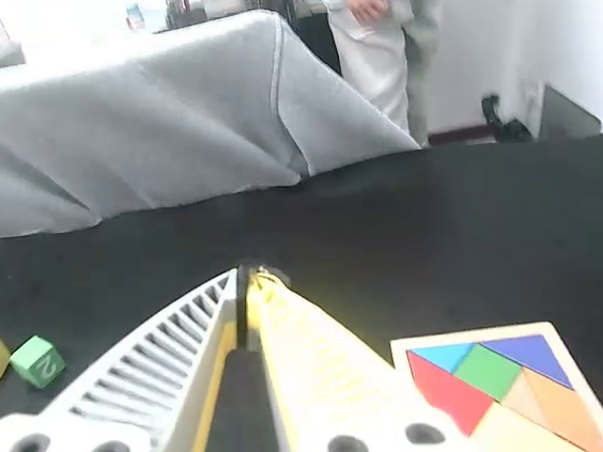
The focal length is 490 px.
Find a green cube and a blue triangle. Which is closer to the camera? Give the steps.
Green cube: pixel (36, 360), depth ≈ 44.8 cm
Blue triangle: pixel (530, 351), depth ≈ 36.8 cm
Compare the depths: 36.8 < 44.8
Closer: blue triangle
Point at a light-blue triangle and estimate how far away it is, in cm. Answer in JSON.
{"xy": [447, 356], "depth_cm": 38.3}
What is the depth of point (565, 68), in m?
1.58
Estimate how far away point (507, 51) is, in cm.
185.4
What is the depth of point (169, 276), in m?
0.55
